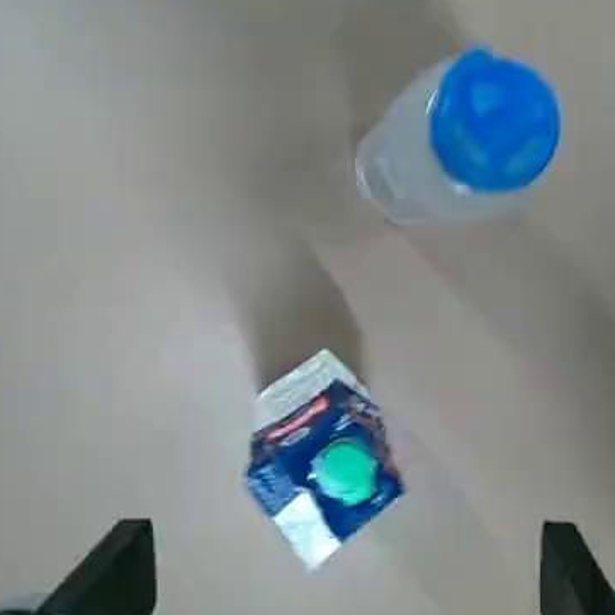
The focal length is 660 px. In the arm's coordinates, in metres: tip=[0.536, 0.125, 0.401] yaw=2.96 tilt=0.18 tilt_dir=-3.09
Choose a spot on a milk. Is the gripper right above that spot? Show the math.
Milk: at (325, 461)
Where the gripper would land: (302, 336)
Error right in the image ~ 0.007 m
Error up in the image ~ -0.049 m
Image right, in the arm's axes = (cos(yaw), sin(yaw)) = (cos(2.96), sin(2.96)) = (-0.984, 0.181)
Image up, in the arm's axes = (-sin(yaw), cos(yaw)) = (-0.181, -0.984)
Move = error right * image right + error up * image up = 0.007 * (-0.984, 0.181) + (-0.049) * (-0.181, -0.984) = (0.002, 0.049) m
Goal = tip + move = (0.536, 0.125) + (0.002, 0.049) = (0.538, 0.174) m
Distance to move = sqrt(0.002**2 + 0.049**2) = 0.049 m
Lined up (within 0.02 m)? 0.049 >= 0.02, so no
